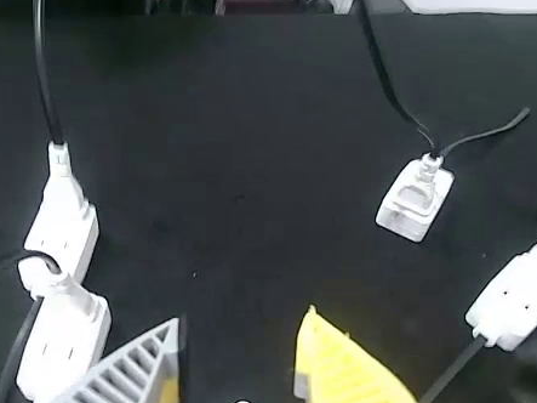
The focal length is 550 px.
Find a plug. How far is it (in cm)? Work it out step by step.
Pixel: (412, 203)
Endpoints: (395, 232), (440, 155)
Size in the image = sqrt((440 - 395)**2 + (232 - 155)**2) = 89 px
Real size ~ 5.0 cm
Distance = focal length * real size / size in the image = 550 * 5.0 / 89 = 30.9 cm
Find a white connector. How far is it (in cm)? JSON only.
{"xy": [518, 300], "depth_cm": 27.3}
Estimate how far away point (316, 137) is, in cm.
37.7
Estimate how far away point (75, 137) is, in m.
0.358
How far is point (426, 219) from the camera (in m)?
0.318
